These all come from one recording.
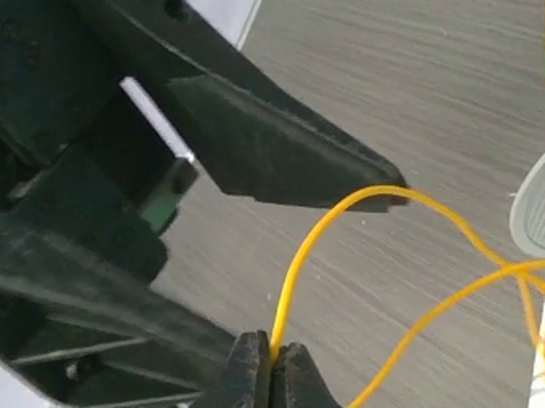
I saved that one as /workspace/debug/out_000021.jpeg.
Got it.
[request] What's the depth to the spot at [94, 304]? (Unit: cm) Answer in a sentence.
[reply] Along the camera's viewing axis, the spot at [94, 304] is 15.4 cm out.
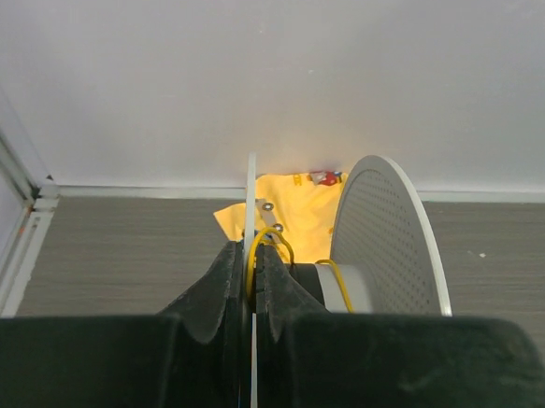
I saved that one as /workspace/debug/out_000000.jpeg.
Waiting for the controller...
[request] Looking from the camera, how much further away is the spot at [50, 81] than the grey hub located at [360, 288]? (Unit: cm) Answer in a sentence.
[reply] The extra depth of the spot at [50, 81] over the grey hub located at [360, 288] is 34.6 cm.
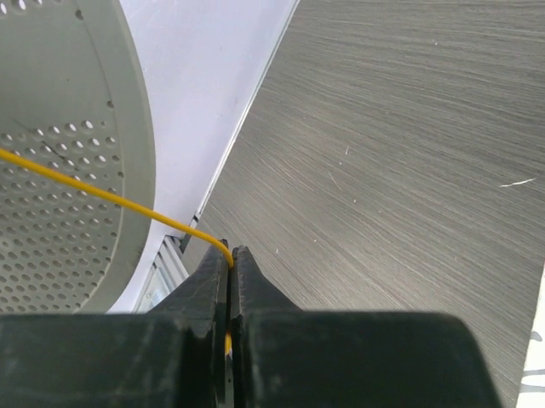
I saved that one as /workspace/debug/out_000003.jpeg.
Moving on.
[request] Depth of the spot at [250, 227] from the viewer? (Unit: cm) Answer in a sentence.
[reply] The camera sees the spot at [250, 227] at a depth of 58.2 cm.
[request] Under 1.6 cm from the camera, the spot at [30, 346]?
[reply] nope
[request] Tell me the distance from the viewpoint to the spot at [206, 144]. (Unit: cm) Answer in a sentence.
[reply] The spot at [206, 144] appears at a camera distance of 73.0 cm.
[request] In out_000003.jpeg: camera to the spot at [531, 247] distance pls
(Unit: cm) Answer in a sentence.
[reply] The spot at [531, 247] appears at a camera distance of 31.0 cm.
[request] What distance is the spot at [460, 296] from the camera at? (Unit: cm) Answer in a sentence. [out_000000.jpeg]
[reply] Looking through the camera, the spot at [460, 296] is about 61.2 cm away.
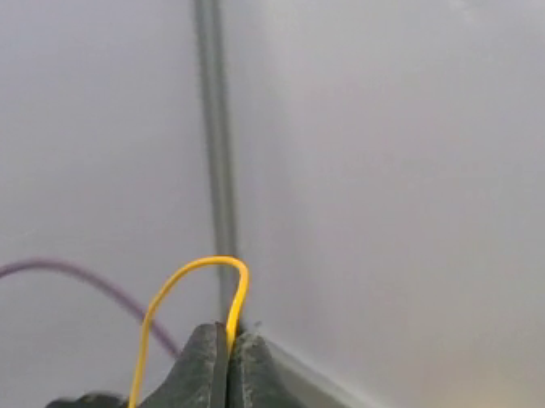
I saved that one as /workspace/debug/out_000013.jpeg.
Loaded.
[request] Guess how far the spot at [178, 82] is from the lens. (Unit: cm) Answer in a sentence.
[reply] From where the picture was taken, the spot at [178, 82] is about 95.1 cm away.
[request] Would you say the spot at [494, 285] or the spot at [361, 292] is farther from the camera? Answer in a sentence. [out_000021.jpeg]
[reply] Checking the spot at [494, 285] against the spot at [361, 292], the farther from the camera turns out to be the spot at [361, 292].
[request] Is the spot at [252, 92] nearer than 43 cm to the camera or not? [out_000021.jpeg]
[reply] yep
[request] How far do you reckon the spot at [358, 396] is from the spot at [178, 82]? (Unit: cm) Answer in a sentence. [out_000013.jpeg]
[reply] Measured in 3D, the distance from the spot at [358, 396] to the spot at [178, 82] is 51.3 cm.
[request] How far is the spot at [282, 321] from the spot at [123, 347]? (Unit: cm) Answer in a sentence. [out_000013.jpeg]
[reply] The spot at [282, 321] and the spot at [123, 347] are 24.9 cm apart.
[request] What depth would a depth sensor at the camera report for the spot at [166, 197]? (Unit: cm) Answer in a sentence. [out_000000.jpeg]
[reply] Judging by eye, the spot at [166, 197] is 70.3 cm from the camera.
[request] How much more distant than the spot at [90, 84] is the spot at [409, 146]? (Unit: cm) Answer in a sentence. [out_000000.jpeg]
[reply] The camera's distance to the spot at [409, 146] is greater than its distance to the spot at [90, 84] by 10.8 cm.
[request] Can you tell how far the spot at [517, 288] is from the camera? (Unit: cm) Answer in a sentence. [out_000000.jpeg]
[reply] Judging by eye, the spot at [517, 288] is 62.4 cm from the camera.
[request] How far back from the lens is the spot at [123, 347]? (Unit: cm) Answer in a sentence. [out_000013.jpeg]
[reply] The spot at [123, 347] lies at roughly 103.6 cm from the camera.
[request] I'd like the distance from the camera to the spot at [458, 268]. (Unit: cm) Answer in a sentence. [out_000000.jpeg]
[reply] Along the camera's viewing axis, the spot at [458, 268] is 64.1 cm out.
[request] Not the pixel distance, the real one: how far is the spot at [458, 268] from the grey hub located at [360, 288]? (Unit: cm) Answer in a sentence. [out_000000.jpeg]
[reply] As the crow flies, the spot at [458, 268] to the grey hub located at [360, 288] is 50.7 cm.
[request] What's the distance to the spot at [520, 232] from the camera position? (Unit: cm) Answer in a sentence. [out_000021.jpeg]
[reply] Seen from the camera, the spot at [520, 232] lies at a depth of 38.3 cm.
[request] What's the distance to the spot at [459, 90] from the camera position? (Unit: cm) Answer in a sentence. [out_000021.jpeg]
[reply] The camera's distance to the spot at [459, 90] comes out to 61.6 cm.
